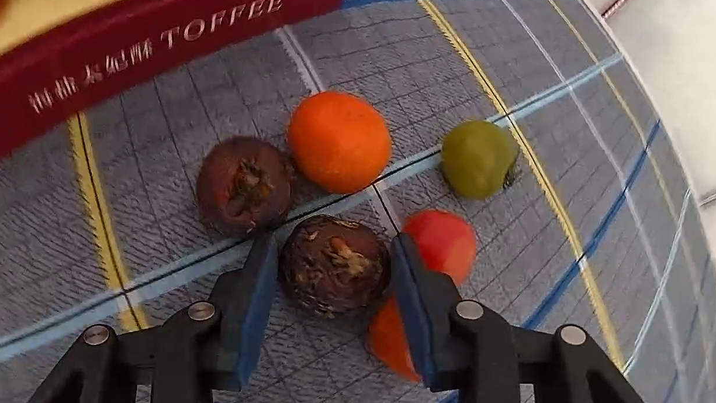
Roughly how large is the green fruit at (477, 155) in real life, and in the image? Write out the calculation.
True size ≈ 3.7 cm
Endpoints: (463, 198), (489, 121)
Size in pixels = √((489 - 463)² + (198 - 121)²) = 81 px
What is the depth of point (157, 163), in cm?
13.1
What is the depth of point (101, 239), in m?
0.112
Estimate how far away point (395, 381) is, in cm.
12.2
